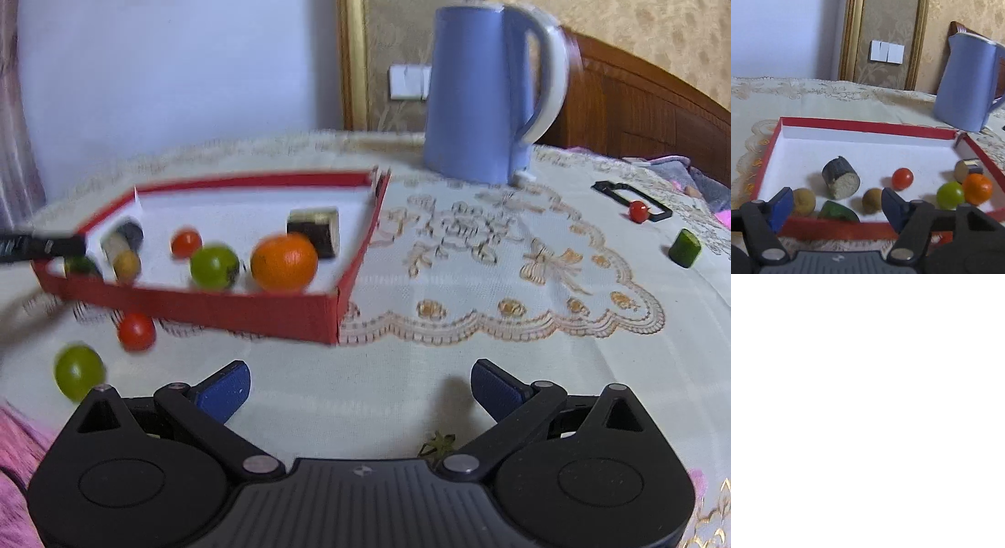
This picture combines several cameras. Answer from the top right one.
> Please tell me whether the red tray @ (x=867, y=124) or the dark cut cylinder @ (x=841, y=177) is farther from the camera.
The red tray.
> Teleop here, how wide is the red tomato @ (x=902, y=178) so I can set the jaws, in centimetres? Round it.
3 centimetres.
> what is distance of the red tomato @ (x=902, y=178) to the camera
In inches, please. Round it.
10 inches.
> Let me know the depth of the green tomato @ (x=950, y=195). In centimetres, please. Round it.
21 centimetres.
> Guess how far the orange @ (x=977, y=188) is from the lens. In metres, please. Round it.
0.22 metres.
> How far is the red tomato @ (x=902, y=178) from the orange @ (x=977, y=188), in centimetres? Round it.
10 centimetres.
